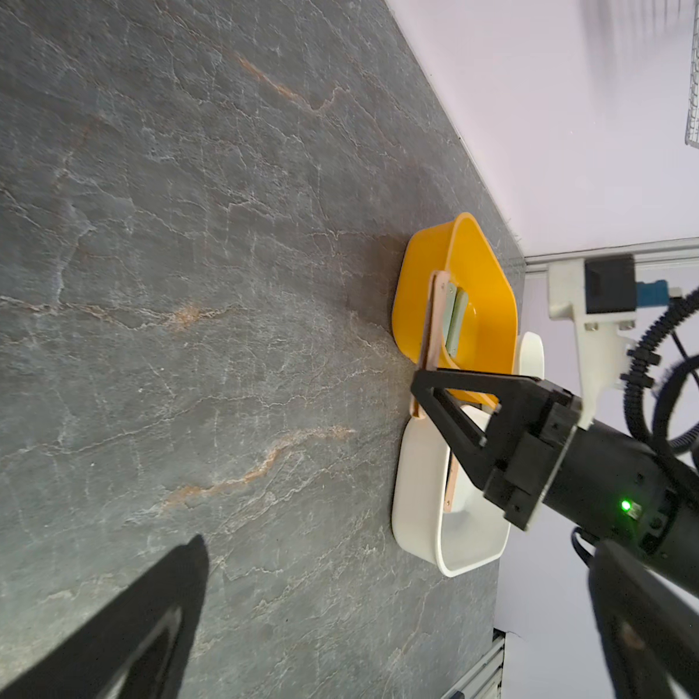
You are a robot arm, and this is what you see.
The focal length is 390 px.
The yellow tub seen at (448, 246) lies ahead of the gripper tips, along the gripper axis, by 32.4 cm.
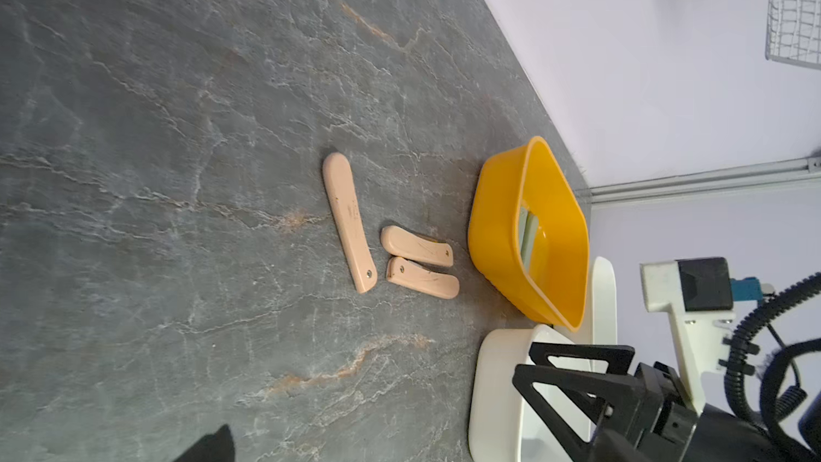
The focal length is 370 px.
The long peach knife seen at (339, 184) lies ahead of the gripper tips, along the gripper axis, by 19.6 cm.
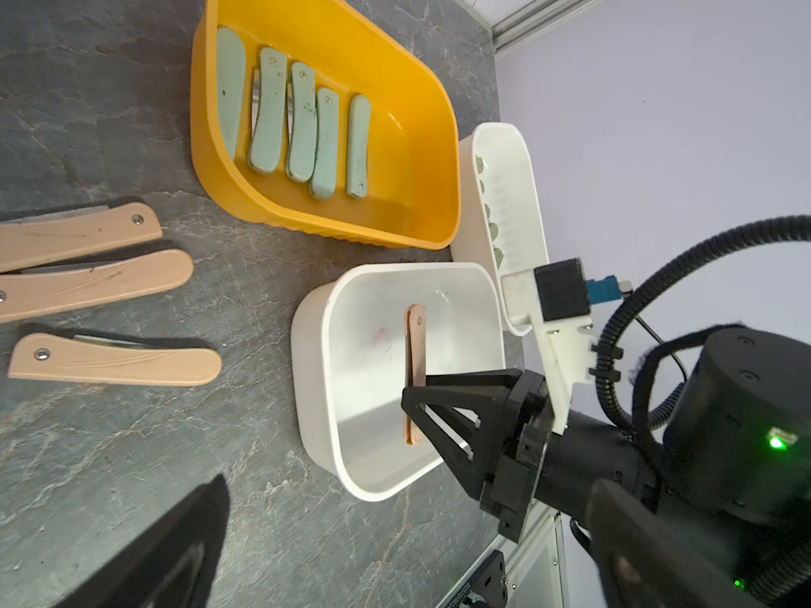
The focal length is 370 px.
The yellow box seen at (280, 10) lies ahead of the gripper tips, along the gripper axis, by 26.9 cm.
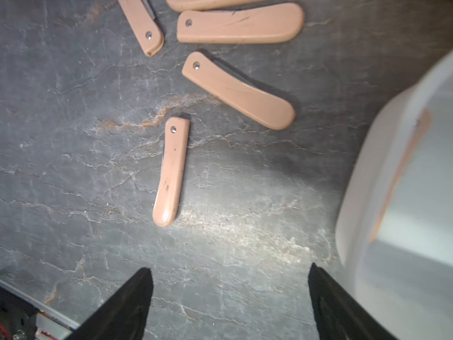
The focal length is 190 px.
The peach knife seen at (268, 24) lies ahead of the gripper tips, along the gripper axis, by 10.8 cm.
